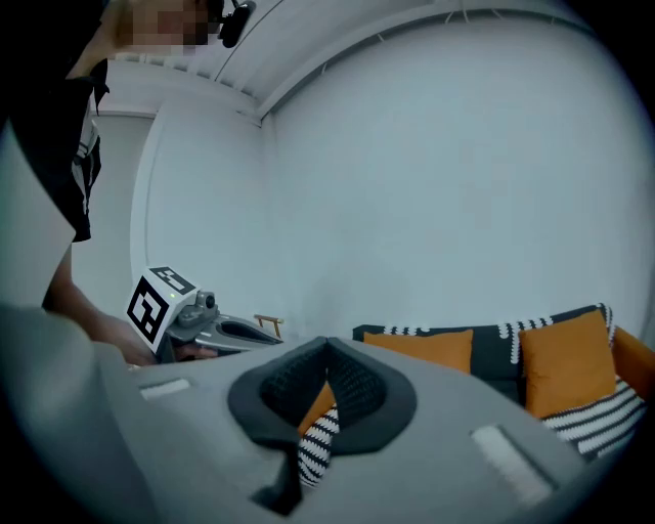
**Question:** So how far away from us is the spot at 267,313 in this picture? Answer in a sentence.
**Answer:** The photo places the spot at 267,313 at a depth of 1171 mm.

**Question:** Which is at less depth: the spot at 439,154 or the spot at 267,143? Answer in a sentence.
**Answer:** Between the spot at 267,143 and the spot at 439,154, the nearer to the camera turns out to be the spot at 439,154.

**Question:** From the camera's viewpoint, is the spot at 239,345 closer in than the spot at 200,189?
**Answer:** Yes

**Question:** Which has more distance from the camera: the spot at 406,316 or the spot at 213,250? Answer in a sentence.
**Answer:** Between the spot at 406,316 and the spot at 213,250, the one that lies farther from the camera is the spot at 213,250.

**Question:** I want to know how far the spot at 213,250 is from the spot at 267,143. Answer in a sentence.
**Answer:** The distance separating the spot at 213,250 and the spot at 267,143 is roughly 1171 mm.

